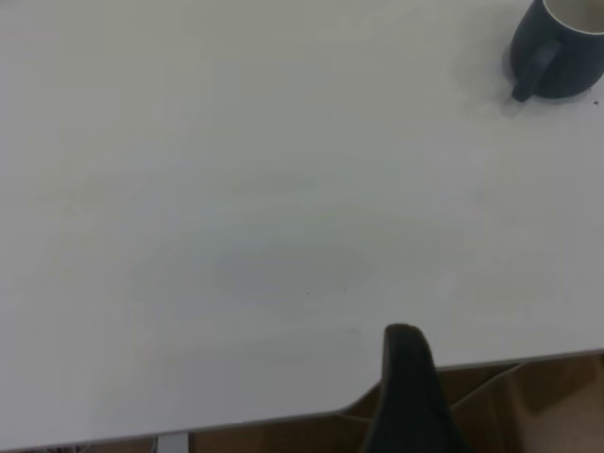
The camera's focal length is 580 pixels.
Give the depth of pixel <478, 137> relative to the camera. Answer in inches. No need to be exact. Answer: Its depth is about 21 in.
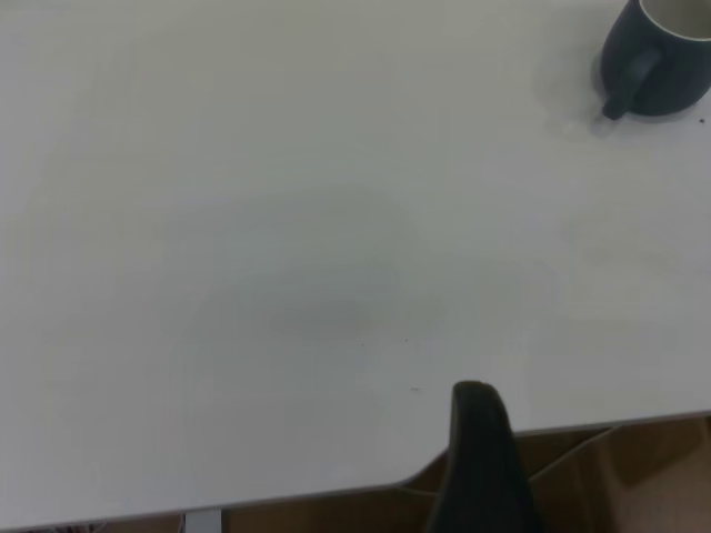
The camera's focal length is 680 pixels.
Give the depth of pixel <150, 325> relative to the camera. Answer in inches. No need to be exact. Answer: Its depth is about 19 in.
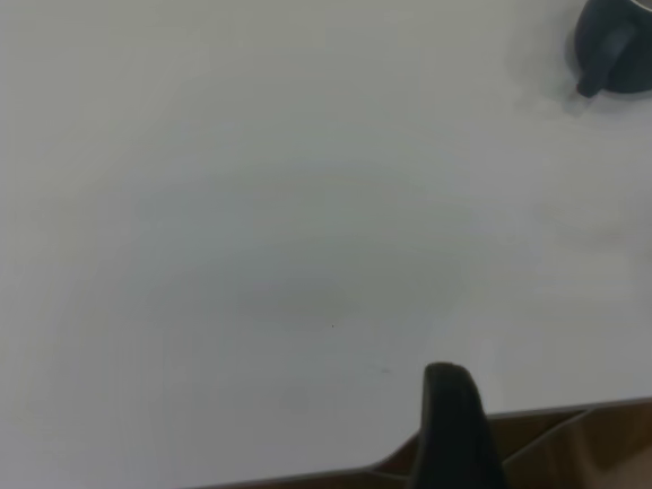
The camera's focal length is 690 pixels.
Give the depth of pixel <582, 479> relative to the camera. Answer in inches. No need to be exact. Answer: Its depth is about 54 in.
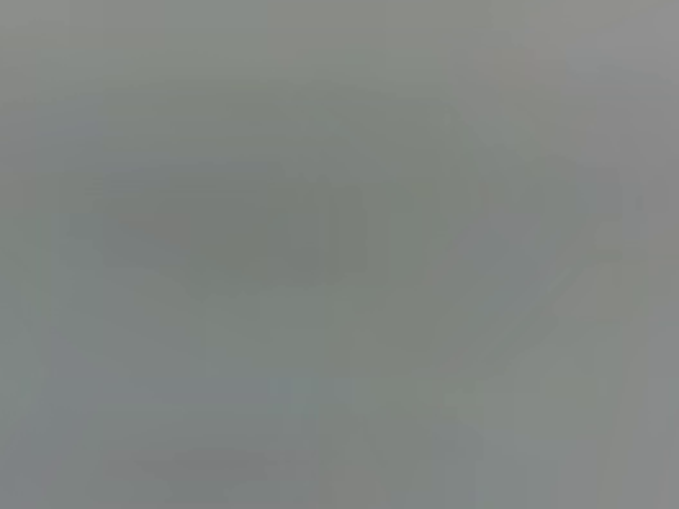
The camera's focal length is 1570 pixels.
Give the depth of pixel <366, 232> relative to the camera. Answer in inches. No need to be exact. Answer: Its depth is about 19 in.
